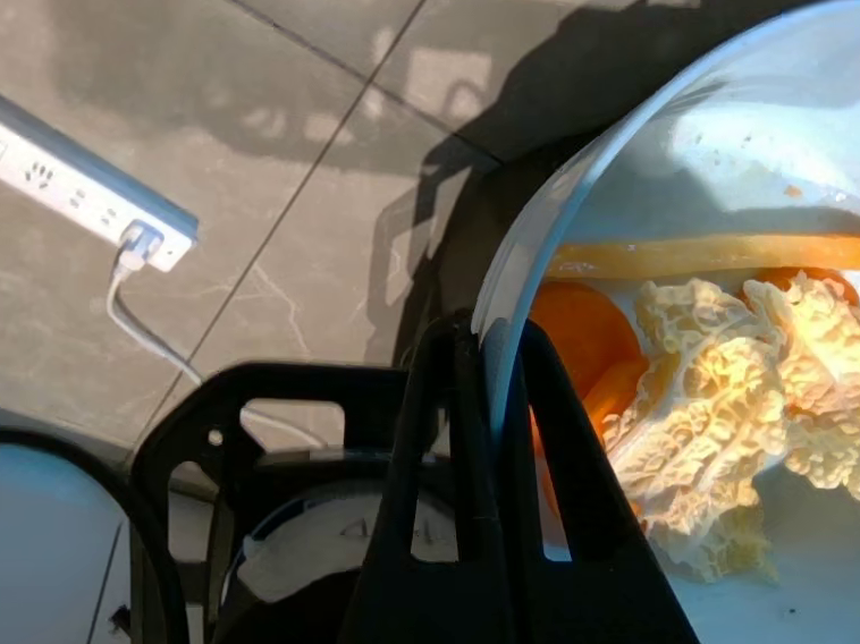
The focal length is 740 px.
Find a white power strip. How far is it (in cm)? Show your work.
Position in the image: (7, 143)
Endpoints: (55, 210), (88, 151)
Size in the image = sqrt((88 - 55)^2 + (210 - 151)^2) = 68 px
Physical size: about 6.1 cm
Depth = focal length * physical size / size in the image = 740 * 6.1 / 68 = 66.4 cm
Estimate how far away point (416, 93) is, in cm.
61.7
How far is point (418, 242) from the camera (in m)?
0.735
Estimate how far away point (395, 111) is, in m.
0.628
